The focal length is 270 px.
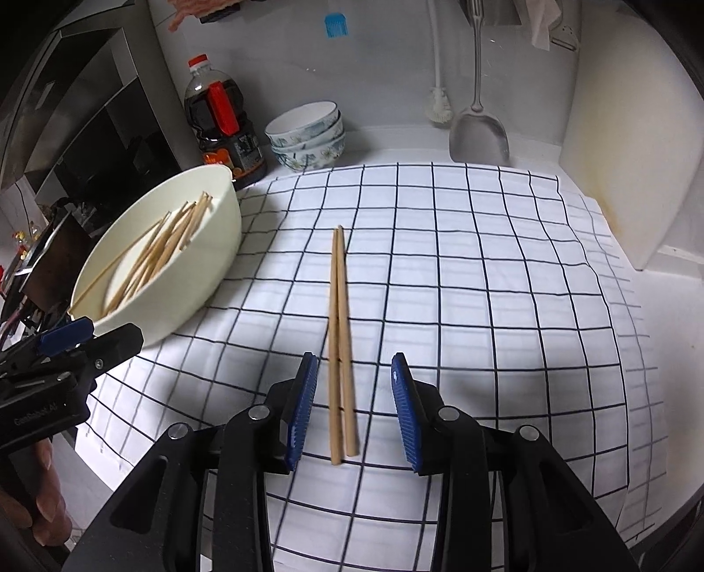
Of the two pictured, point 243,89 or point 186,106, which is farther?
point 243,89

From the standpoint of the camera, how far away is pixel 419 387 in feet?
0.31

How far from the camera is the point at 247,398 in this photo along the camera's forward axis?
0.20 m

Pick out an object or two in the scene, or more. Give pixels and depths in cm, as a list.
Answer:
- checked cloth [462,282]: 23.9 cm

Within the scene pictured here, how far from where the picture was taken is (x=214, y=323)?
251 mm

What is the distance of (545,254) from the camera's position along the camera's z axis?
23.8 cm

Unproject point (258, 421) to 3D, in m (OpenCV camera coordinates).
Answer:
(-0.029, 0.037, 0.072)

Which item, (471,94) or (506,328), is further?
(471,94)

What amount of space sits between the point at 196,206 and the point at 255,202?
10.0cm

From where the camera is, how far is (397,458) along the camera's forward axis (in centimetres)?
16.2

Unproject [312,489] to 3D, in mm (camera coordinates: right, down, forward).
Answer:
(-29, 132, 154)

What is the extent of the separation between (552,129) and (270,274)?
1.743ft

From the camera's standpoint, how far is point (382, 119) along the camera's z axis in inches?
15.31

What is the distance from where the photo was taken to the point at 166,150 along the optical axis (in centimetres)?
36.1

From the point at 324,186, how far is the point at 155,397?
0.33m

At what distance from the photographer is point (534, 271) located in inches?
9.03

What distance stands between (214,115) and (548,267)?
49.7 centimetres

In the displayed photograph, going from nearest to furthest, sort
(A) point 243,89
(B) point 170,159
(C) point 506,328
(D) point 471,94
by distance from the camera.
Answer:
(C) point 506,328 → (D) point 471,94 → (A) point 243,89 → (B) point 170,159
